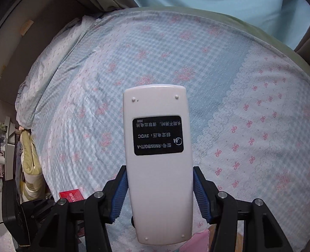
Could you check which is nearer to the camera, the white remote control at x=157, y=161 or the surface at x=70, y=59?
the white remote control at x=157, y=161
Could you check which is nearer to the camera, the surface at x=201, y=141 or the surface at x=186, y=193?
the surface at x=186, y=193
Could you check which is nearer to the camera, the surface at x=58, y=209 or the surface at x=253, y=57?
the surface at x=58, y=209
Could you check which is nearer to the camera, the surface at x=47, y=117 or the surface at x=227, y=105?
the surface at x=227, y=105
Distance from the white remote control at x=157, y=161 to the surface at x=47, y=117?
780 mm
